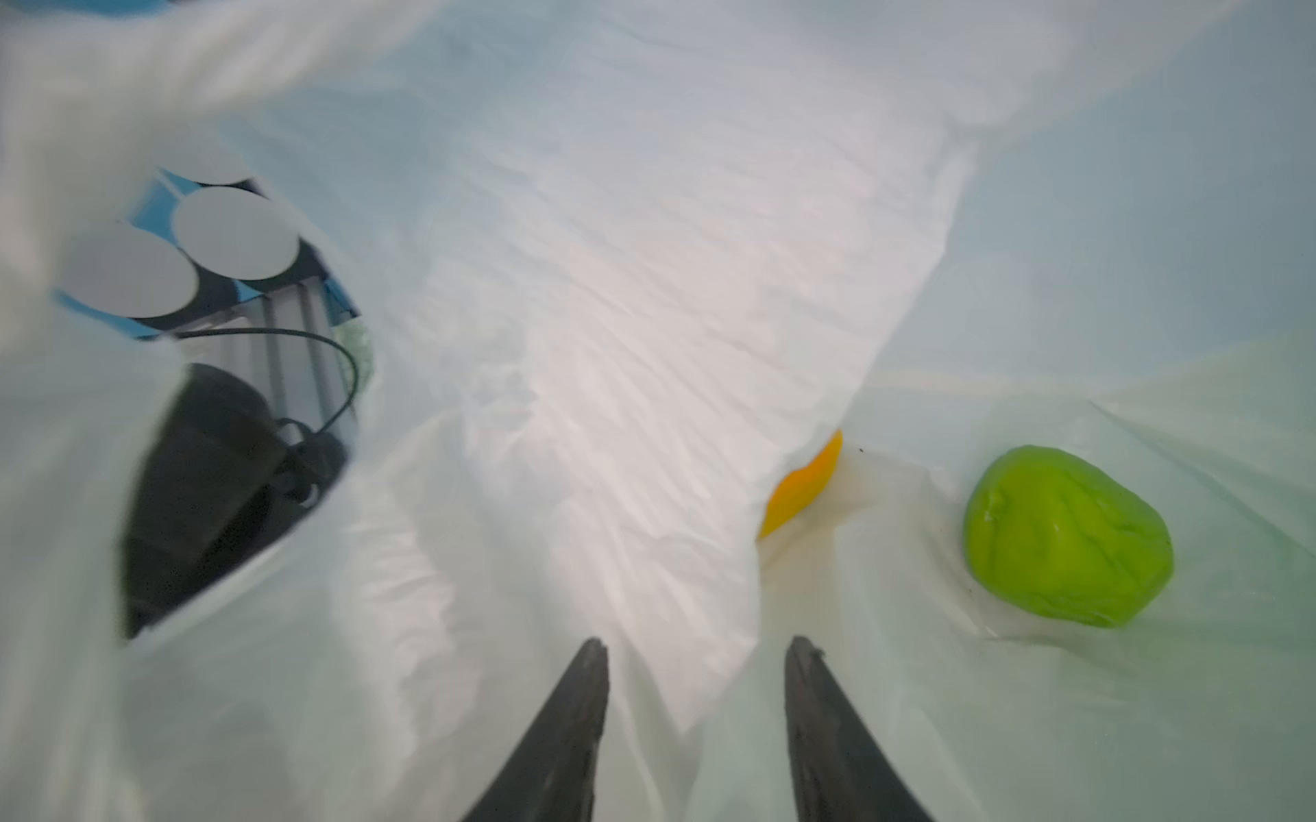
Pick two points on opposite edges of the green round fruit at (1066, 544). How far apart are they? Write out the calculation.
Real span: about 7.0 cm
Edges: (1027, 611), (1107, 475)
Span in the image = sqrt((1107 - 1027)^2 + (611 - 475)^2) = 158 px
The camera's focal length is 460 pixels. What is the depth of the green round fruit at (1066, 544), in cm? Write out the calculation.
Distance from the camera = focal length * real span / span in the image = 460 * 7.0 / 158 = 20.4 cm
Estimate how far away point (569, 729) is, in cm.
7.1
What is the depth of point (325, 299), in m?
0.438
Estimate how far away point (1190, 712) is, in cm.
20.6
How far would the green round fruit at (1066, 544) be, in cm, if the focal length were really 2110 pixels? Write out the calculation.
Distance from the camera = focal length * real span / span in the image = 2110 * 7.0 / 158 = 93.5 cm
